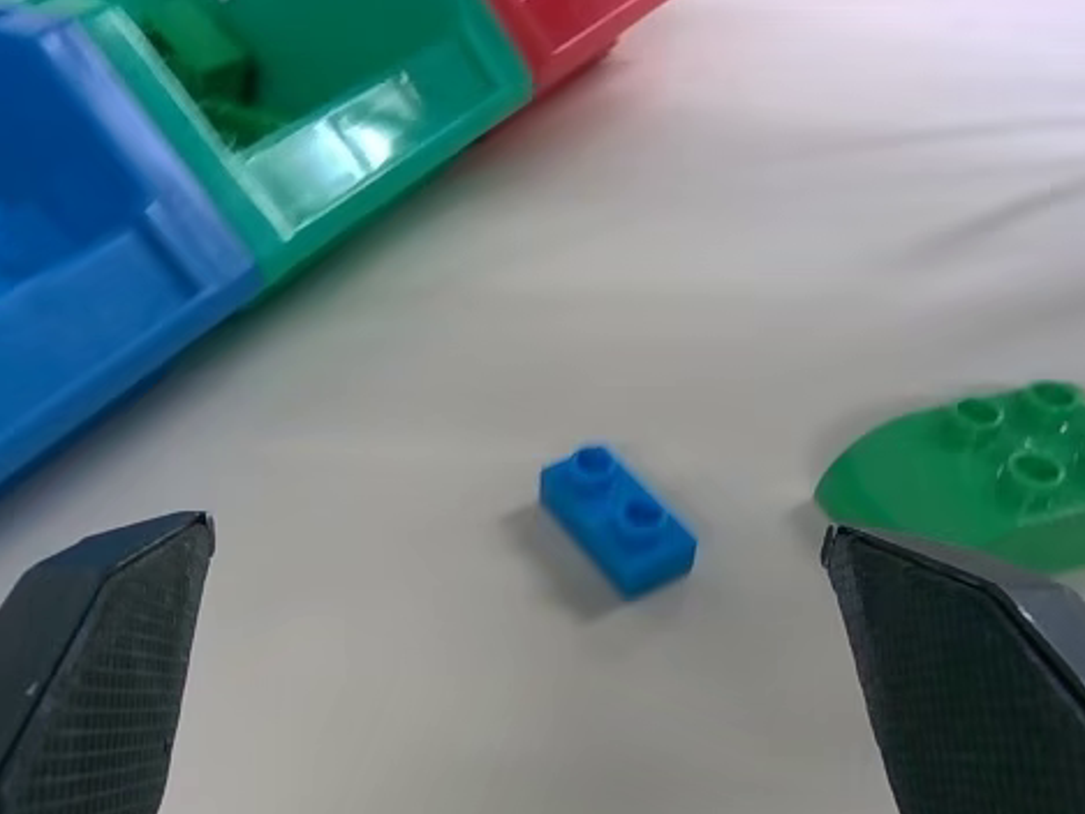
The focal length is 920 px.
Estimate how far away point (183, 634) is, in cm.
9.3
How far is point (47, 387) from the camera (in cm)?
17.3
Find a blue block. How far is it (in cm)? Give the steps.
Location: (621, 523)
Edge pixels: (565, 461), (669, 579)
Size in the image = sqrt((669 - 565)^2 + (579 - 461)^2) = 157 px
Real size ≈ 3.0 cm
Depth = focal length * real size / size in the image = 920 * 3.0 / 157 = 17.6 cm
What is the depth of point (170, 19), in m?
0.305
